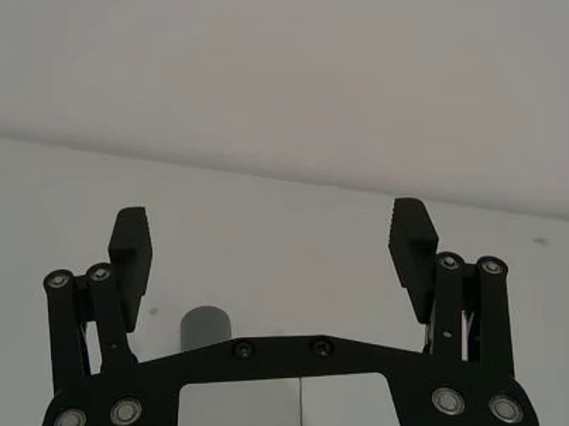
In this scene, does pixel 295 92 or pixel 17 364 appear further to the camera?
pixel 295 92

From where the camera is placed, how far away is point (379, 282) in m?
0.369

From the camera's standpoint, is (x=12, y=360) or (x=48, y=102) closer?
(x=12, y=360)

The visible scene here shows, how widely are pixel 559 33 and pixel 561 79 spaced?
34mm

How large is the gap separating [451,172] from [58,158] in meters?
0.321

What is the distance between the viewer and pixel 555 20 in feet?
1.203

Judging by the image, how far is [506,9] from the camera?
0.366m

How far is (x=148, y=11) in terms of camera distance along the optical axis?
40.4cm

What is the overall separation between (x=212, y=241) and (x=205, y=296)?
0.048 metres

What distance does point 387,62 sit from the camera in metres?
0.401

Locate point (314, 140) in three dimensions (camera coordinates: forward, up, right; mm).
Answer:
(449, 59, 24)

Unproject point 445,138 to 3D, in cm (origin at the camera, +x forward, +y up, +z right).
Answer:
(42.9, 5.7, 12.3)

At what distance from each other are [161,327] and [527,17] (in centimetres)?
30.9

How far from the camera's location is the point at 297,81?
42.0 centimetres

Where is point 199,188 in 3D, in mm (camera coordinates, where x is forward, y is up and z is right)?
(435, 20, -67)

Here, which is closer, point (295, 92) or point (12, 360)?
point (12, 360)

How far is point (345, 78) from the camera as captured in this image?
41.3 centimetres

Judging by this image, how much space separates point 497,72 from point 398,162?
100 millimetres

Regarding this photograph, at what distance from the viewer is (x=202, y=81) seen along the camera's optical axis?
0.432 metres

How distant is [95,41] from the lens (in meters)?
0.424

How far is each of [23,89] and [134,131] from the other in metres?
0.103
